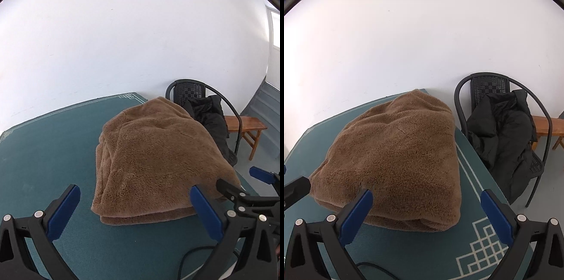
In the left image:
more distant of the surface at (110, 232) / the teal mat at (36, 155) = teal mat at (36, 155)
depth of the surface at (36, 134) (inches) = 15
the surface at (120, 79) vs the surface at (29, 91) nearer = surface at (29, 91)
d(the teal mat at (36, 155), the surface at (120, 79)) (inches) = 21
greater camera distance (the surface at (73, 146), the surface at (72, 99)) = surface at (72, 99)
